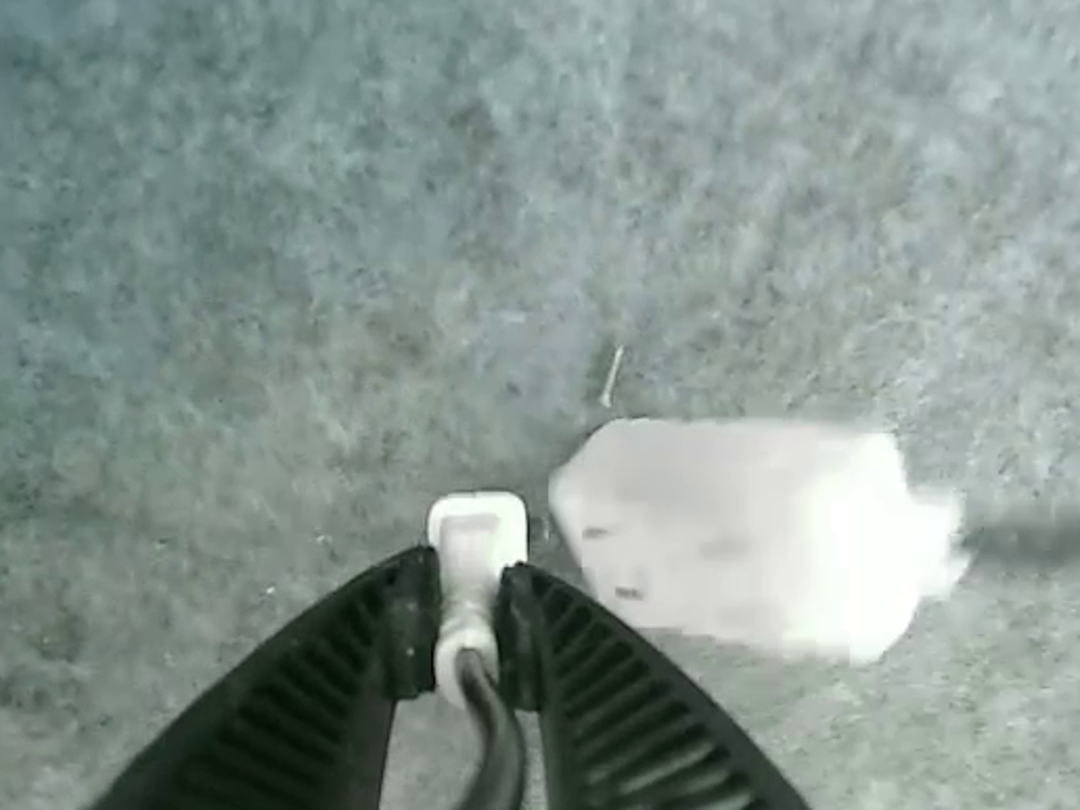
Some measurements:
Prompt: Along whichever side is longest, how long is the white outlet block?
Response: about 0.079 metres

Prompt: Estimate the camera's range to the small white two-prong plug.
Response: about 0.155 metres

